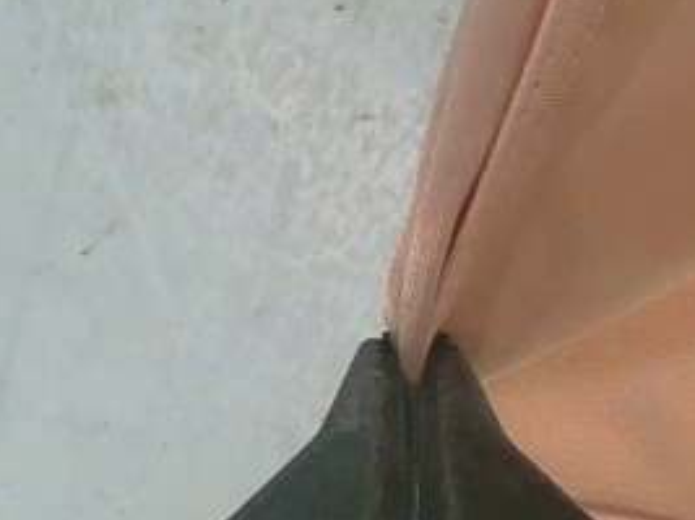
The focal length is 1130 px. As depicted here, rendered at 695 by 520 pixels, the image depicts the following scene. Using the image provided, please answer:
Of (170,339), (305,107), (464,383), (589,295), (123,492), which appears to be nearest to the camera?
(464,383)

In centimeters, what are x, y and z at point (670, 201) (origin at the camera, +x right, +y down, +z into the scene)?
(5.0, -0.9, 16.9)

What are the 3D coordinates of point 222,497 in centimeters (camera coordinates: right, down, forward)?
(-2.8, 5.3, 25.6)

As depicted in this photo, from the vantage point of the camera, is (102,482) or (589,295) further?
(102,482)

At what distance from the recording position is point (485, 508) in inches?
3.50

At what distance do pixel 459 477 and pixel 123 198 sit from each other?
149 mm

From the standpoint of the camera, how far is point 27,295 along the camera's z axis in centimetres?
25.4

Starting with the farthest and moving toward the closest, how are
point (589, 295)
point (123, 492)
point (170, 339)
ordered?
1. point (123, 492)
2. point (170, 339)
3. point (589, 295)

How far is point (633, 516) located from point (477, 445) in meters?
0.111

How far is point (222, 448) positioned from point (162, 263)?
4.5cm

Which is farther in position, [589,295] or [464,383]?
[589,295]

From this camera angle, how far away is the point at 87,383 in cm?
25.8

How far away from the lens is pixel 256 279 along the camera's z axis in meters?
0.227

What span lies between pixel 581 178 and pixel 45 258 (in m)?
0.127

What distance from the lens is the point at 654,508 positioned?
0.202 m

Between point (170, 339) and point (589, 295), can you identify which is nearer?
point (589, 295)

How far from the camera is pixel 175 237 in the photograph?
230 mm

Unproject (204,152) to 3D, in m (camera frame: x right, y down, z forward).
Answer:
(-0.027, -0.021, 0.219)

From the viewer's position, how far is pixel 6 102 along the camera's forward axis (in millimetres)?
232

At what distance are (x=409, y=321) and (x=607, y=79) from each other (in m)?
0.053

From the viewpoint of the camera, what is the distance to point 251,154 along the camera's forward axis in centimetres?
21.4

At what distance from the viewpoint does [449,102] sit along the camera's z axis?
0.604ft

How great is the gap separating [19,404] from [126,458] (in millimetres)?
29
